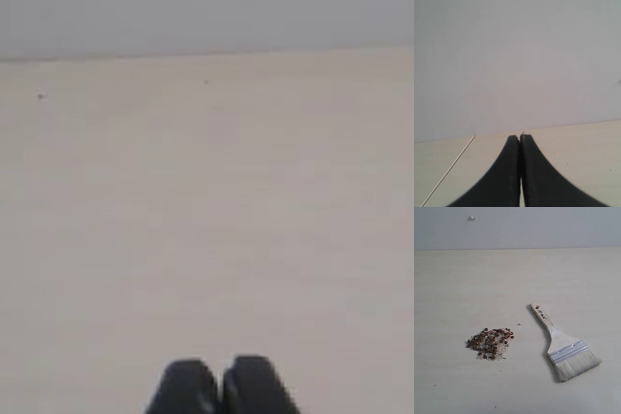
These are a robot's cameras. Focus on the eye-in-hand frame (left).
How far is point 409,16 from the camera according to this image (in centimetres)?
64.8

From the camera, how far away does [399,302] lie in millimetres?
435

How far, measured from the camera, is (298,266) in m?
0.46

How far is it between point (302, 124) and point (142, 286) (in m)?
0.18

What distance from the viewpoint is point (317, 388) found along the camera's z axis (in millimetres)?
394

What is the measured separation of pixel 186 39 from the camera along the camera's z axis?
0.67 metres

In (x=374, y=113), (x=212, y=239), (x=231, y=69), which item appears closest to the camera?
(x=212, y=239)

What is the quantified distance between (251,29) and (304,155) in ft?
0.48

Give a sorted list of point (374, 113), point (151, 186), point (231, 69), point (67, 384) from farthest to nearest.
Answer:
point (231, 69) > point (374, 113) > point (151, 186) > point (67, 384)

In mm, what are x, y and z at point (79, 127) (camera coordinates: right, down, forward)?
(-82, -51, 598)

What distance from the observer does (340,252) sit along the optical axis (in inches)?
18.48

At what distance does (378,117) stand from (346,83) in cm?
5.3

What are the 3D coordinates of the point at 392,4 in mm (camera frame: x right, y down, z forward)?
(127, -139, 643)

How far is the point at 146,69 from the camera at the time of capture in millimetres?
665

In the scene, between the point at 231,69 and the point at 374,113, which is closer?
the point at 374,113

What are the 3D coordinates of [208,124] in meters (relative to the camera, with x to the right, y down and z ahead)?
(0.001, -0.052, 0.590)

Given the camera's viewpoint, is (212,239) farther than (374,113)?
No

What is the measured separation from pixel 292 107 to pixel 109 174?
0.13 metres

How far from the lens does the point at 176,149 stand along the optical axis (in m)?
0.57

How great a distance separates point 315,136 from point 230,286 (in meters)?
0.15

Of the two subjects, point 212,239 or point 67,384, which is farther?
point 212,239

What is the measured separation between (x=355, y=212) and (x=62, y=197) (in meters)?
0.16

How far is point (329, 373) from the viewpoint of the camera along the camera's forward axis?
401 mm
